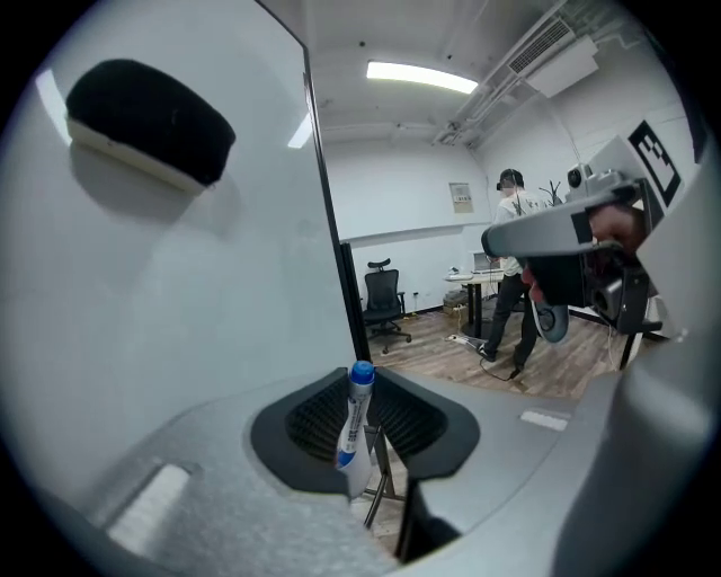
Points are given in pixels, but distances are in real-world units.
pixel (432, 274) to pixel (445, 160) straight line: 6.9 ft
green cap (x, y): no green cap in this image
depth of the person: 3.6 ft
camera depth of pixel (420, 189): 8.1 ft
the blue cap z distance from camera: 0.3 ft
